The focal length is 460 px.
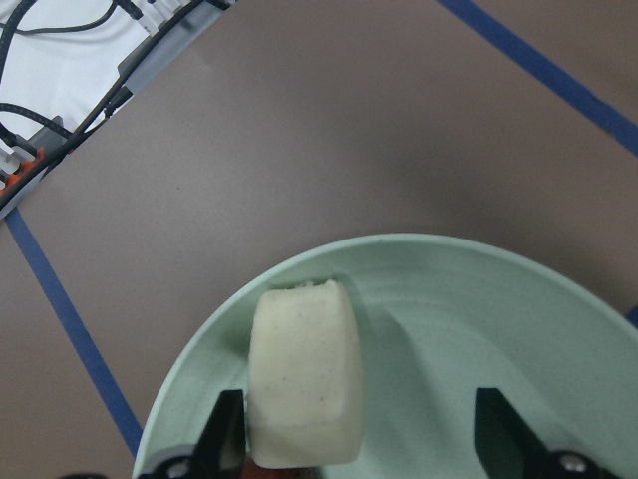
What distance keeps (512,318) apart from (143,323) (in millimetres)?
163

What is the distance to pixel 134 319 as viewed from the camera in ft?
0.721

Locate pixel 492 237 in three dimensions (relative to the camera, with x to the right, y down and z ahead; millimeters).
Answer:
(69, -1, 188)

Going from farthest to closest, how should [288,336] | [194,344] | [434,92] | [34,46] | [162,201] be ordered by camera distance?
[34,46]
[162,201]
[434,92]
[194,344]
[288,336]

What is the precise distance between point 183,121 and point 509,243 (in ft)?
0.557

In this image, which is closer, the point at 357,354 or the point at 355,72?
the point at 357,354

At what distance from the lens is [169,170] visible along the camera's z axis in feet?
0.772

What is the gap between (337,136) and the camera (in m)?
0.216

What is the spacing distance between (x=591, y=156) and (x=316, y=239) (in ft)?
0.388

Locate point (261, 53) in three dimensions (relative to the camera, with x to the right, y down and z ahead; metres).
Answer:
(-0.032, -0.096, 0.238)

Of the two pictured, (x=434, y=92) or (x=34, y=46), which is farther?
(x=34, y=46)

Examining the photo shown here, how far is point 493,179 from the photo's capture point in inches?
7.61

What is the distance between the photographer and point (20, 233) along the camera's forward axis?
9.82 inches

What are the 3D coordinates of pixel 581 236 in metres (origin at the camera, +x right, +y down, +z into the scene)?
(0.101, -0.001, 0.180)

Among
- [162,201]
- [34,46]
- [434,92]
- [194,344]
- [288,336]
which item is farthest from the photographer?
[34,46]

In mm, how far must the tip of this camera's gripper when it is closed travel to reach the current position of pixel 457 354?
45

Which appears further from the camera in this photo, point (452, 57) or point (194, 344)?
point (452, 57)

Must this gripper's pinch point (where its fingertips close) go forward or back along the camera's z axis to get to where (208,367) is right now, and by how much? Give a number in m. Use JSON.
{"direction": "forward", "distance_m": 0.025}

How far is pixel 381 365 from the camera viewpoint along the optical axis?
183 millimetres

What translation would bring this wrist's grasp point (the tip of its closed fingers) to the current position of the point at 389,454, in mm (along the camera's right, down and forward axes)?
(13, 23, 14)

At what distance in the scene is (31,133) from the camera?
0.333 metres

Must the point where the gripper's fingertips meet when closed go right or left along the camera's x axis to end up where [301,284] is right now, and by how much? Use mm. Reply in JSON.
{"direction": "left", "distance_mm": 21}

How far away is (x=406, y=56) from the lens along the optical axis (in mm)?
217

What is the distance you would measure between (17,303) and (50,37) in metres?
0.249

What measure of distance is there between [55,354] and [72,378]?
16mm

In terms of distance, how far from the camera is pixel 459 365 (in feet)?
0.576
